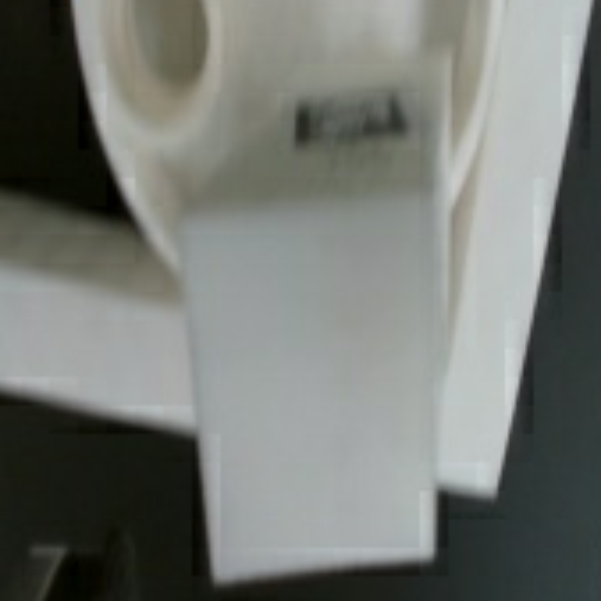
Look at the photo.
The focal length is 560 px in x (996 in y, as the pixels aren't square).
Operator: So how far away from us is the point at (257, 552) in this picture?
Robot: 8.9 centimeters
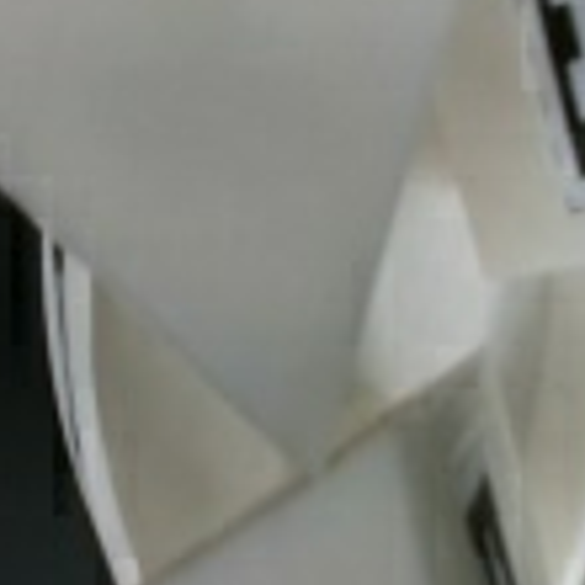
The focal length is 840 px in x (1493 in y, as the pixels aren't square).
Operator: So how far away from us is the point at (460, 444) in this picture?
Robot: 8.7 centimeters
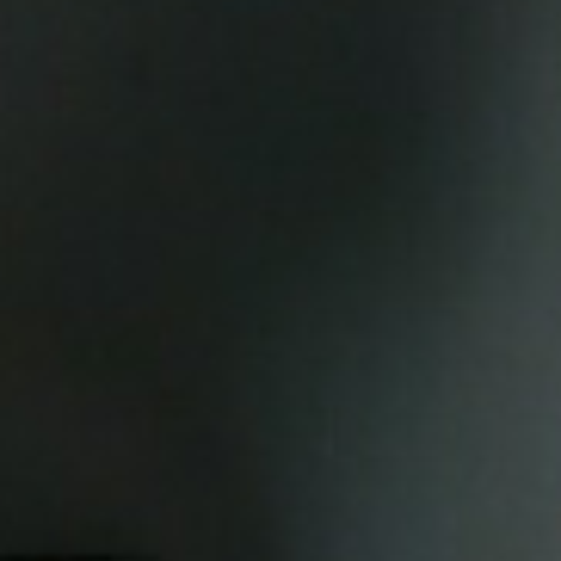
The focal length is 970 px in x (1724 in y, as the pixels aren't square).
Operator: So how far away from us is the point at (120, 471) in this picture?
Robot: 14.9 centimeters
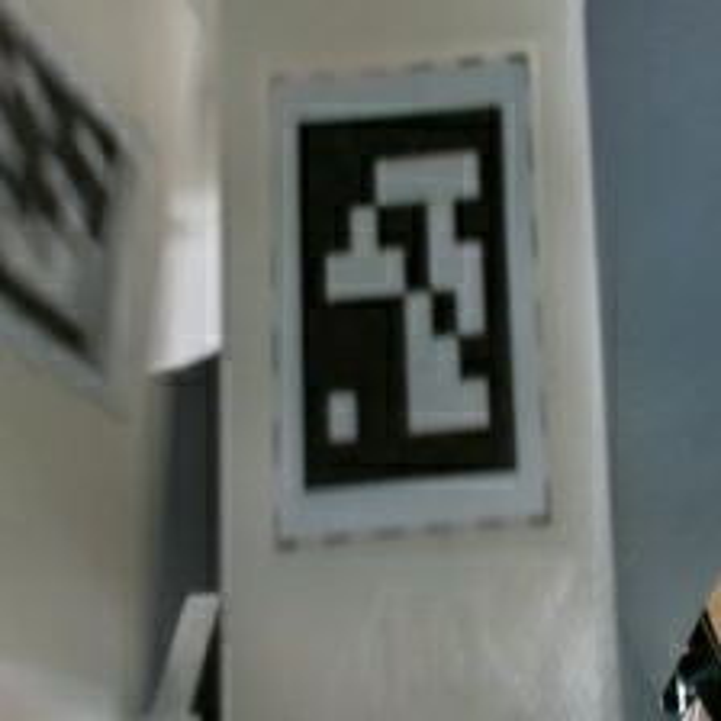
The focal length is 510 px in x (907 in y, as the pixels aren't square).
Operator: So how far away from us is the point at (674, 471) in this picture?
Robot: 25.3 centimeters
